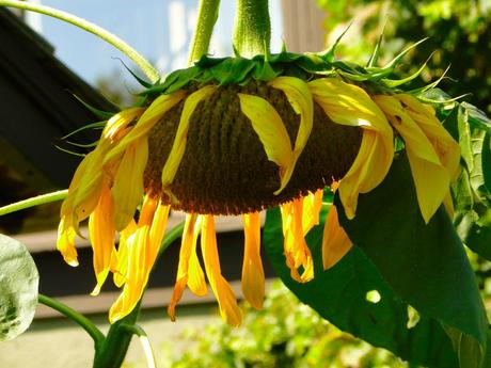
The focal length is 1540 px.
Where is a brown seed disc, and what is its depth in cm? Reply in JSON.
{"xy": [243, 157], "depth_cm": 90.9}
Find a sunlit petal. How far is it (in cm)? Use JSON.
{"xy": [253, 261], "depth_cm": 103.8}
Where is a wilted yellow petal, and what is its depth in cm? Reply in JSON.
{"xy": [371, 140], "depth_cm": 88.1}
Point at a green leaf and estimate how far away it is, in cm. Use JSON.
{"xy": [355, 305], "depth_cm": 106.5}
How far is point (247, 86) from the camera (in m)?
0.902
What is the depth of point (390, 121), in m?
0.899
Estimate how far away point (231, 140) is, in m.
0.904
